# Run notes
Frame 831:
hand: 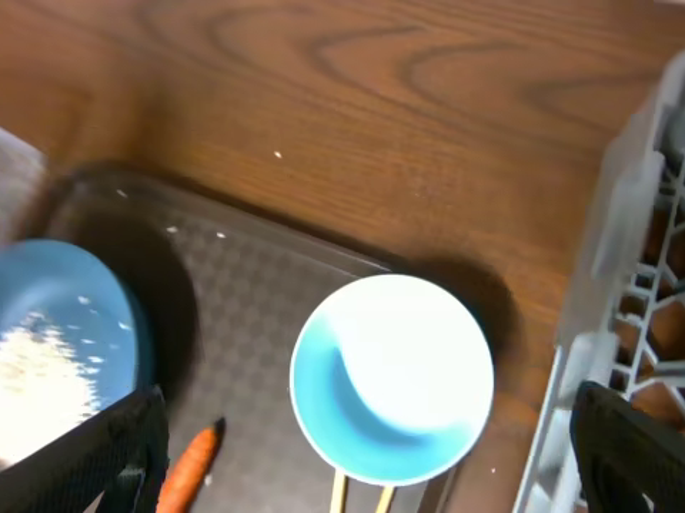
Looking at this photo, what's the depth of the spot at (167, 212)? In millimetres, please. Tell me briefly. It's roughly 402 millimeters from the lens.
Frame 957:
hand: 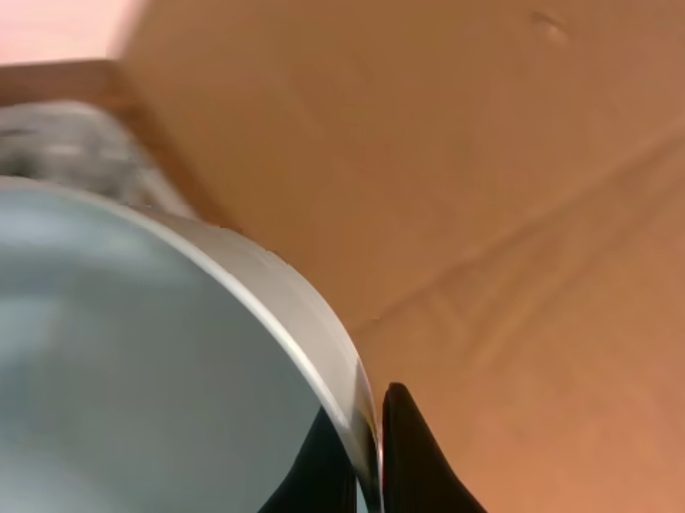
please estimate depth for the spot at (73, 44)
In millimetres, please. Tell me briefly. It's roughly 468 millimeters from the lens.
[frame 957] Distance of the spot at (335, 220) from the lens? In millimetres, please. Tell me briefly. The spot at (335, 220) sits about 464 millimeters away.
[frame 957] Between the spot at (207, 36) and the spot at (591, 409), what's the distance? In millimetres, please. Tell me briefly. 502 millimeters or so.
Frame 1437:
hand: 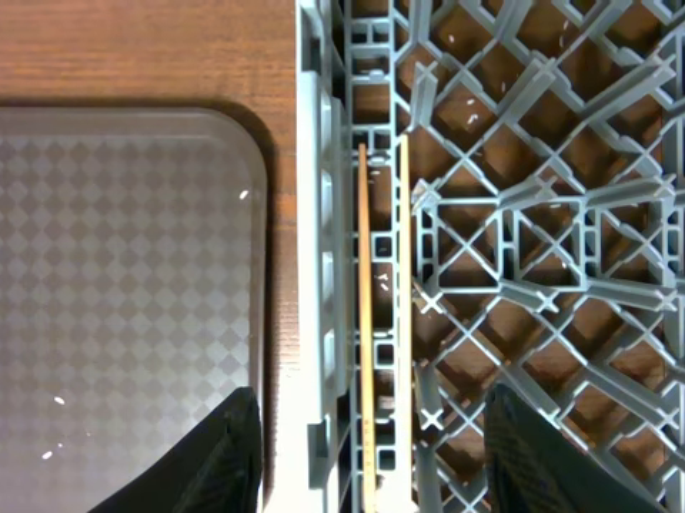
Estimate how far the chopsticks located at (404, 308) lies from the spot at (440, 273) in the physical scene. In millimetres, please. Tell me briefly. Roughly 32 millimeters.
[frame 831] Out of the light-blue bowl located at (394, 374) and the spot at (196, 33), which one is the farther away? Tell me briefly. That would be the spot at (196, 33).
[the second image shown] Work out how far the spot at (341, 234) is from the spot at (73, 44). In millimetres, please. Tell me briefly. 321 millimeters
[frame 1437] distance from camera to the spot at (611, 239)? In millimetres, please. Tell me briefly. 275 millimeters, roughly.
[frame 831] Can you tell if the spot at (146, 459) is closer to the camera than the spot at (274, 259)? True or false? True
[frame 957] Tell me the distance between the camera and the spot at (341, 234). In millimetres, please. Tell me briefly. The camera is 468 millimeters from the spot at (341, 234).
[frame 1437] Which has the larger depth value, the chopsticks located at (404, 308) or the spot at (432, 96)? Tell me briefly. The chopsticks located at (404, 308) sit farther back.
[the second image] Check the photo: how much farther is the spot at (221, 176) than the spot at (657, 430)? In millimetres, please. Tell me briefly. 128 millimeters behind.
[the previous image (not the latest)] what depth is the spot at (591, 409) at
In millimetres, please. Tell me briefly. 406 millimeters, roughly.
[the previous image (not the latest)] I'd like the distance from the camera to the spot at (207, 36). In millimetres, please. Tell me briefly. 450 millimeters.
